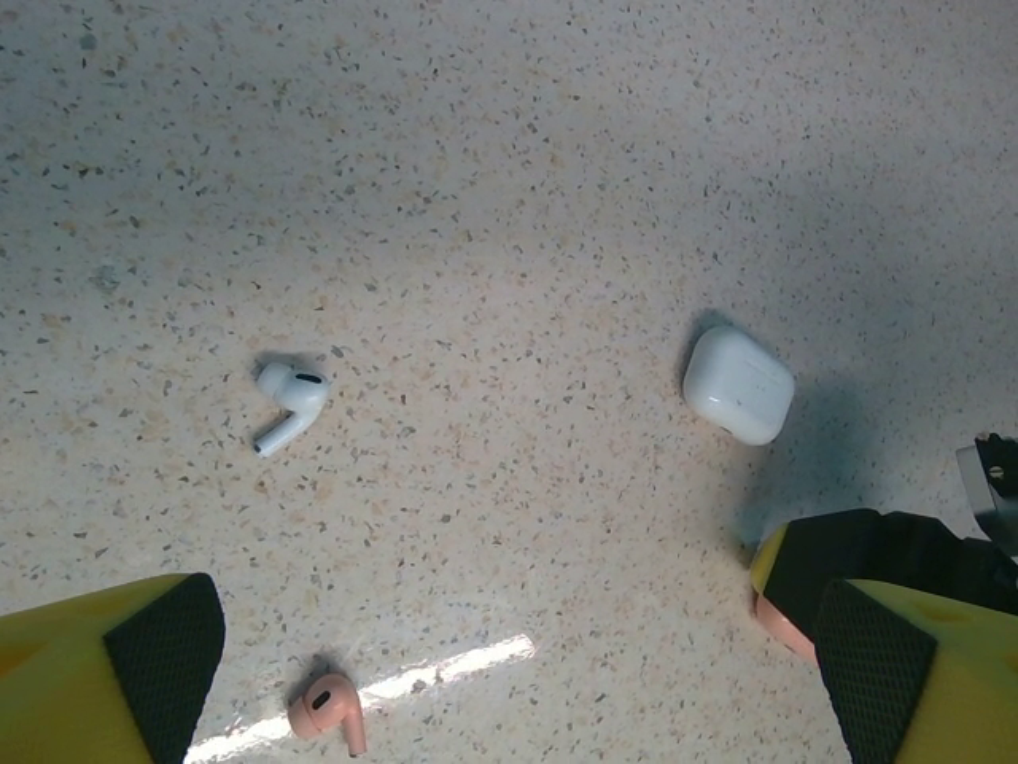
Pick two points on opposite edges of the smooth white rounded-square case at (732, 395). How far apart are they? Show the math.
Real size: about 4.3 cm
Edges: (714, 424), (763, 348)
Apparent size = sqrt((763 - 714)^2 + (424 - 348)^2) = 90 px
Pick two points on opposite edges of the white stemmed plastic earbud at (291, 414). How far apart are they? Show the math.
Real size: about 2.5 cm
Edges: (290, 441), (294, 366)
Apparent size = sqrt((294 - 290)^2 + (441 - 366)^2) = 75 px
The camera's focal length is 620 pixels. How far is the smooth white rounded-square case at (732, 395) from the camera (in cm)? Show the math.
Depth = focal length * real size / apparent size = 620 * 4.3 / 90 = 29.6 cm
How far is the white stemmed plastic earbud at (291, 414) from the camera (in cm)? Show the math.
Depth = focal length * real size / apparent size = 620 * 2.5 / 75 = 20.7 cm
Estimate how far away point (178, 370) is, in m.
0.194
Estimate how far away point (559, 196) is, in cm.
26.1
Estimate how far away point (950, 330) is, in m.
0.399
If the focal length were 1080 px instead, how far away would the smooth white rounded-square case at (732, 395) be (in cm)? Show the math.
Depth = focal length * real size / apparent size = 1080 * 4.3 / 90 = 51.6 cm
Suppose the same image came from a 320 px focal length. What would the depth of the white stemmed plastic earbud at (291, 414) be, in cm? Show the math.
Depth = focal length * real size / apparent size = 320 * 2.5 / 75 = 10.7 cm
